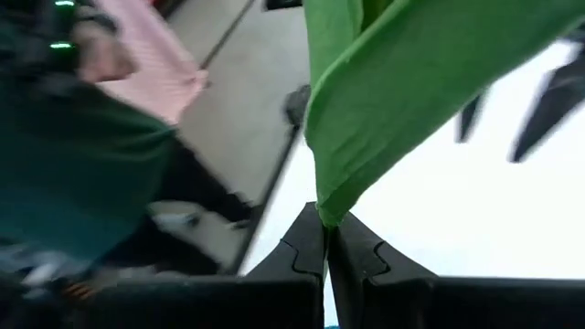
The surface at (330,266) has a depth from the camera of 0.09 m.
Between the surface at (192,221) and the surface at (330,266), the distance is 1.49 m.
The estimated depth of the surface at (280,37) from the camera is 2.34 m.
